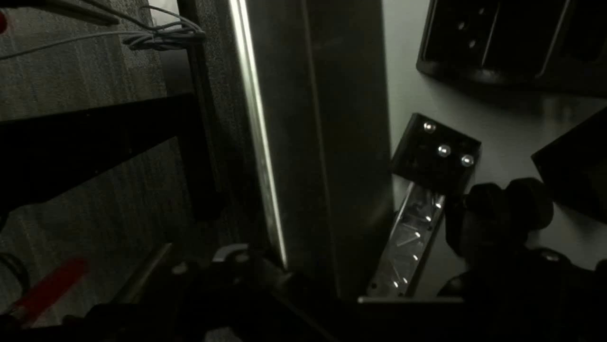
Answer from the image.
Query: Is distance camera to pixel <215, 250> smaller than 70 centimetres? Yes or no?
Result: No.
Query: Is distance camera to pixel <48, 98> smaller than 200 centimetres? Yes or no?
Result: Yes.
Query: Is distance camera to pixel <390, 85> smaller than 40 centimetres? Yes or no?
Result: Yes.
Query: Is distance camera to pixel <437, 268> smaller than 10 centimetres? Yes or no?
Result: No.
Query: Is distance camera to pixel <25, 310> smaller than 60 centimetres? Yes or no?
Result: Yes.
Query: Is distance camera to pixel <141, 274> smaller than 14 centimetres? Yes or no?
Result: No.
